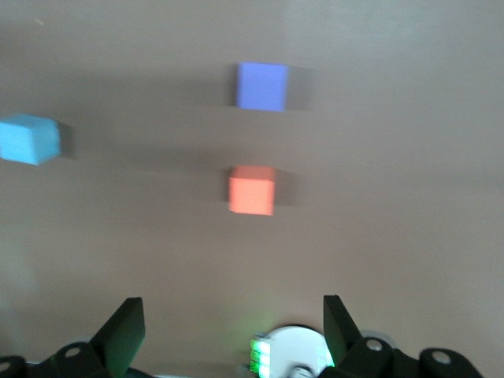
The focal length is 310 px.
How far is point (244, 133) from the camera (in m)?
0.50
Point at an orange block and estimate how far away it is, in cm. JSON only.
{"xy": [252, 190], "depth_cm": 47.5}
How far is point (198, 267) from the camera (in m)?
0.63
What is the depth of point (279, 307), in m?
0.66
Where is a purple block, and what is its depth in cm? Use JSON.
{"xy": [262, 87], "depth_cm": 41.0}
